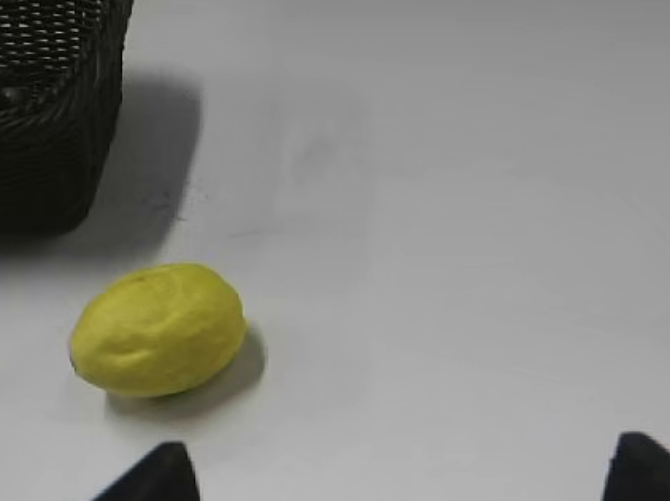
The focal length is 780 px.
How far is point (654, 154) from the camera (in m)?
0.525
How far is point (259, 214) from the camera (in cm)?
48.1
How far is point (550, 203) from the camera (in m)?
0.493
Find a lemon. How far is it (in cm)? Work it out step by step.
Position in the image: (165, 328)
Edges: (144, 270), (169, 393)
Span in pixels = sqrt((169 - 144)^2 + (393 - 270)^2) = 126 px
Physical span: about 5.9 cm
Depth = focal length * physical span / span in pixels = 780 * 5.9 / 126 = 36.5 cm
